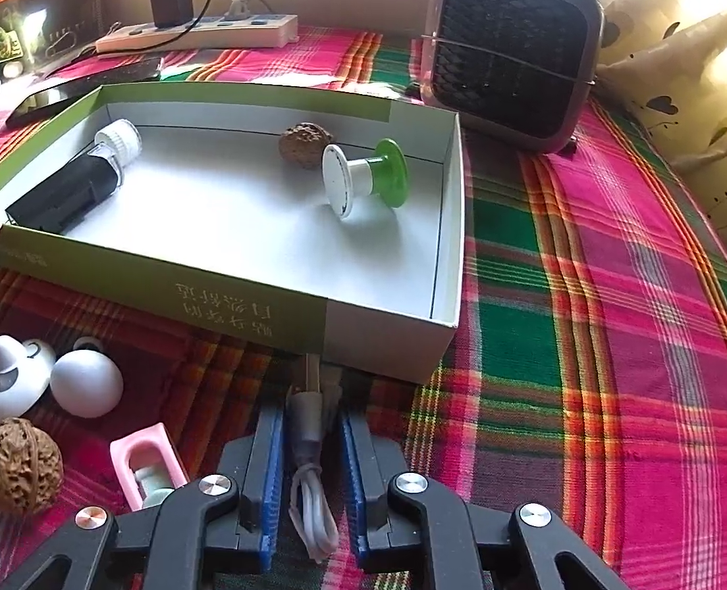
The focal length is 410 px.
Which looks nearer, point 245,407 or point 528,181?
point 245,407

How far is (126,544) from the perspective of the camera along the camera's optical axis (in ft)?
0.187

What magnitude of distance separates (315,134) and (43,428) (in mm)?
181

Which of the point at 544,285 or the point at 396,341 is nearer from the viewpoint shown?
the point at 396,341

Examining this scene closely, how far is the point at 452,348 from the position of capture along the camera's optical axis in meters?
0.150

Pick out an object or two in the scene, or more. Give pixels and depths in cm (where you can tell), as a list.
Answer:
- plaid cloth (606, 325): 16.8 cm
- walnut (305, 143): 19.2 cm
- white cable (313, 496)
- small pink holder (148, 458): 9.4 cm
- shallow open box (243, 290): 11.5 cm
- black case (64, 196): 15.3 cm

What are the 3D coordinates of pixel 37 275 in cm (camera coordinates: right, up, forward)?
(-14.7, 1.0, 14.0)

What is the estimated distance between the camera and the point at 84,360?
0.103 metres

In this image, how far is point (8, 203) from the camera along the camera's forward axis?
16.1cm

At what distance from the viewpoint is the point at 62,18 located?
0.377 meters

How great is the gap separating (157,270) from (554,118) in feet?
0.809

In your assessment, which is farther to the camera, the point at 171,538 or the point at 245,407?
the point at 245,407

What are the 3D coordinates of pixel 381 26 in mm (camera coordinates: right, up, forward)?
(37, 360, 461)

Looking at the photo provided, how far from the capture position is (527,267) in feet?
0.607

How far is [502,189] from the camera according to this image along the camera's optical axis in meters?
0.227

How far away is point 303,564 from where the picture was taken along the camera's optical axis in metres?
0.097

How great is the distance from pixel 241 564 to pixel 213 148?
0.721ft

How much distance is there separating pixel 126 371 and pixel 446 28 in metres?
0.264
